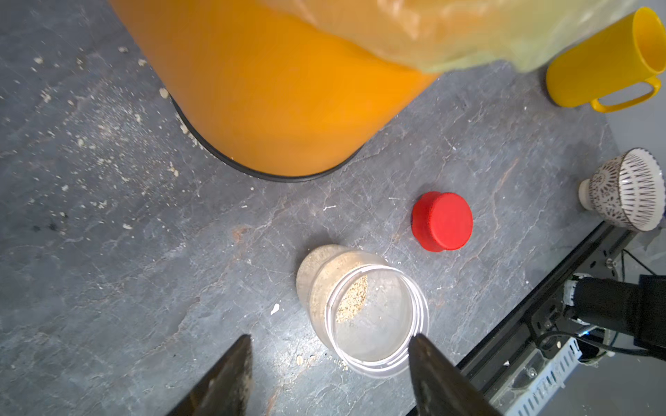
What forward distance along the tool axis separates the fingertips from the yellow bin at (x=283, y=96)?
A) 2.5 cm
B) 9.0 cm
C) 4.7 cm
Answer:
C) 4.7 cm
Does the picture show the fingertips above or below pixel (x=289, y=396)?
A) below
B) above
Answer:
B) above
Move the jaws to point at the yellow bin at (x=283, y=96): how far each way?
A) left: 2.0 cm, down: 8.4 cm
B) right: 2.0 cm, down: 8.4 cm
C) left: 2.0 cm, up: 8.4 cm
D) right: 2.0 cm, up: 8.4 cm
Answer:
C) left: 2.0 cm, up: 8.4 cm
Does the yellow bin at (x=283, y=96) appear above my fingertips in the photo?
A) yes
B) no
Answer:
A) yes
